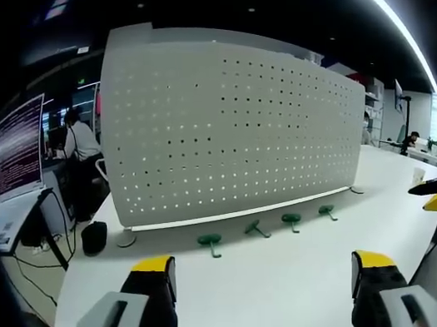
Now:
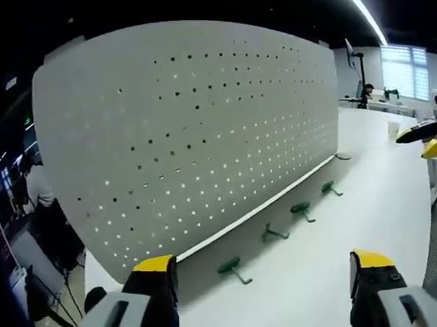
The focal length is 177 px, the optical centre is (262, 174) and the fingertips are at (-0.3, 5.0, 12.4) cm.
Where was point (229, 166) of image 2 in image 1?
[238, 165]
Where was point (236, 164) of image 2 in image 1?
[246, 165]
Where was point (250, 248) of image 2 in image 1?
[232, 234]
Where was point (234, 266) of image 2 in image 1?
[213, 242]
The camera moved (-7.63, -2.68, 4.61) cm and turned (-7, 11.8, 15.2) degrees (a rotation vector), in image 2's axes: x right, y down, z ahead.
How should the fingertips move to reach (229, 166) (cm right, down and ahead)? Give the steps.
Same point in image 1: (238, 165)
Lens distortion: small
Corrected for the turn = (238, 165) rotated by (7, -11.8, -15.2) degrees = (194, 154)
Disparity in x = 194 − 229 = -35 px
Pixels from centre = 194 − 262 = -68 px
Depth = (focal length × move right − pixels from centre × move ahead) ÷ disparity = (177 × (-7.63) − (-68) × 4.61) ÷ (-35) = (-1350.51 − (-313.48)) ÷ (-35) = -1037.03 ÷ (-35) = 29.6 cm
Right of the camera = (x − centre x) × depth ÷ focal length = (229 − 262) × 29.6 ÷ 177 = -5.5 cm
Down from the camera = (y − centre y) × depth ÷ focal length = (166 − 174) × 29.6 ÷ 177 = -1.3 cm
From the fingertips = (right, down, depth) − fingertips = (-5.5, -1.3, 29.6) − (-0.3, 5.0, 12.4) = (-5.2, -6.3, 17.2) cm
Between the fingers? no
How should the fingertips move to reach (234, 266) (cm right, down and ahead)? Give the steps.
Same point in image 1: (213, 242)
Lens distortion: significant, but it mostly cancels in the depth
Corrected for the turn = (213, 242) rotated by (7, -11.8, -15.2) degrees = (192, 238)
Disparity in x = 192 − 234 = -42 px
Pixels from centre = 192 − 262 = -70 px
Depth = (focal length × move right − pixels from centre × move ahead) ÷ disparity = (177 × (-7.63) − (-70) × 4.61) ÷ (-42) = (-1350.51 − (-322.7)) ÷ (-42) = -1027.81 ÷ (-42) = 24.5 cm
Right of the camera ≈ -4.2 cm
Down from the camera ≈ 14.2 cm
From the fingertips = (right, down, depth) − fingertips = (-4.2, 14.2, 24.5) − (-0.3, 5.0, 12.4) = (-3.9, 9.2, 12.1) cm
Between the fingers? no
